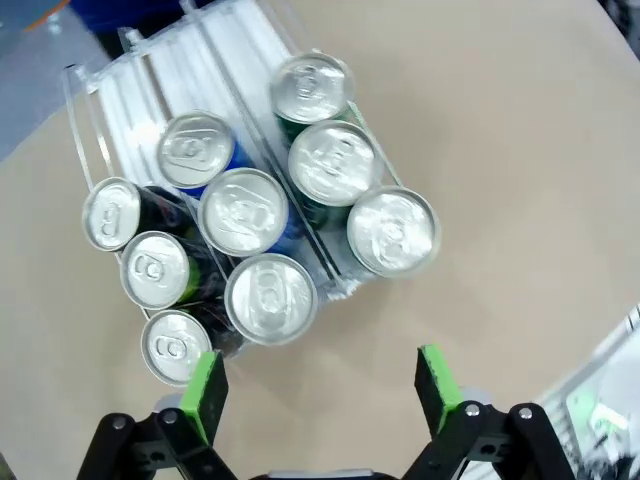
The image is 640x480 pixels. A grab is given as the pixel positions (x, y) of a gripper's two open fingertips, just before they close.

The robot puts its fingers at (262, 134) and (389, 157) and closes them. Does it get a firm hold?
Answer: Yes

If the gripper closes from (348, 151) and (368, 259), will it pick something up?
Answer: No

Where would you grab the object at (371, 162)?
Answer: [[285, 154], [386, 165]]

